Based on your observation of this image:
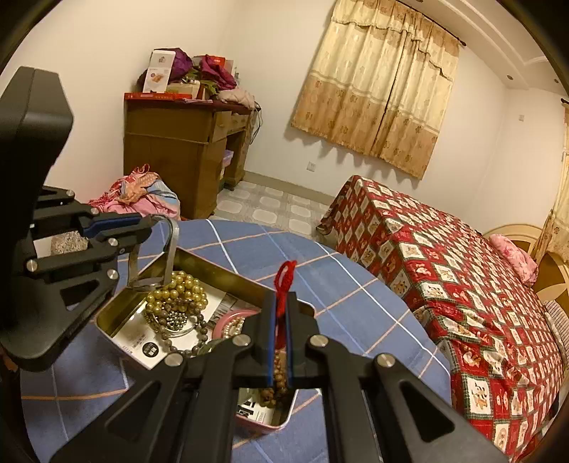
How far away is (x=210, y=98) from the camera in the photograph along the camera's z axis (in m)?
1.210

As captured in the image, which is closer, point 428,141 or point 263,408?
point 263,408

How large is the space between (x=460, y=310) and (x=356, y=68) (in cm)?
216.0

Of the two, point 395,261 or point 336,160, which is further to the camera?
point 336,160

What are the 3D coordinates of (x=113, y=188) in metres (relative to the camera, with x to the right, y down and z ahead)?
(-0.920, -0.302, 0.944)

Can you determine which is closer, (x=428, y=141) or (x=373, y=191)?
(x=373, y=191)

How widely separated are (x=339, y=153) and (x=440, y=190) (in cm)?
136.1

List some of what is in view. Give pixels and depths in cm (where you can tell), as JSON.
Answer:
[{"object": "open metal tin", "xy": [117, 310], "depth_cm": 18.4}, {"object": "red cord charm", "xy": [285, 281]}, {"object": "silver mesh-band watch", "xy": [171, 249]}]

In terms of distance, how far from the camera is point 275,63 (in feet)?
5.246

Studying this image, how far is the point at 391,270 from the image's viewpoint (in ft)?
2.085

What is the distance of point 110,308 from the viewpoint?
16.9 cm

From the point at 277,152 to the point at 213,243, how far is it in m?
2.028

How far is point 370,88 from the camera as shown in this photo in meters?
1.577

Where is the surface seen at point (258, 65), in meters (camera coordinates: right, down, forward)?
(-0.189, -1.746, 1.619)

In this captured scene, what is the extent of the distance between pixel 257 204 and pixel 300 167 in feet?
2.256

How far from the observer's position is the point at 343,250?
46.25 inches

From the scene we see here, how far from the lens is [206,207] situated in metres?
1.380

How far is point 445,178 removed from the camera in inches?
77.24
